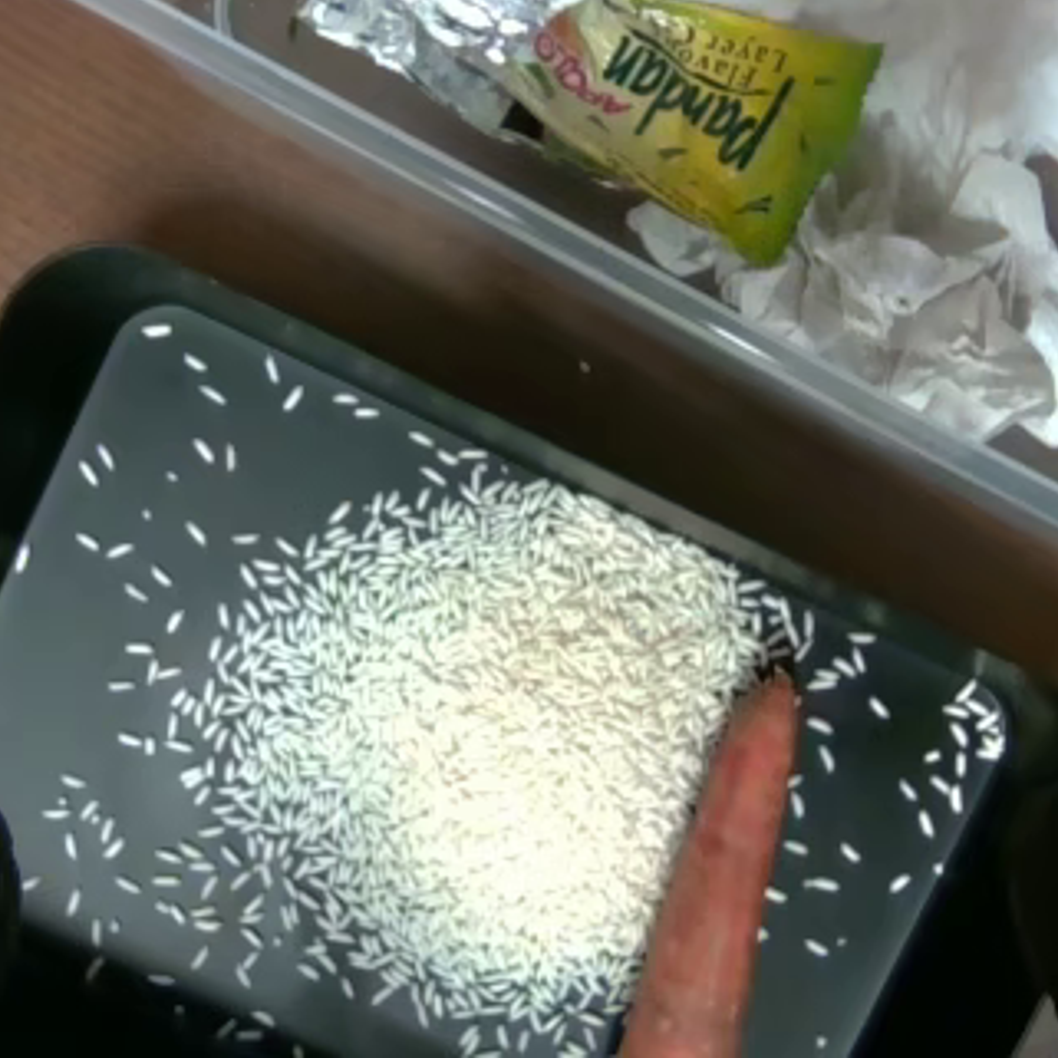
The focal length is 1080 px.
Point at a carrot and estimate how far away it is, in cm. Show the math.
Position in the image: (700, 960)
Endpoints: (677, 862), (765, 879)
Size in pixels = √((765 - 677)² + (879 - 862)²) = 90 px
True size ≈ 2.1 cm
Depth = focal length × true size / size in pixels = 1080 × 2.1 / 90 = 25.2 cm
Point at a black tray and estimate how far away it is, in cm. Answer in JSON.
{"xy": [4, 624], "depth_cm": 26.3}
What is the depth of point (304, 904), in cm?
26.8
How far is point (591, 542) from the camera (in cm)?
26.5
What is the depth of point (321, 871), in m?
0.27
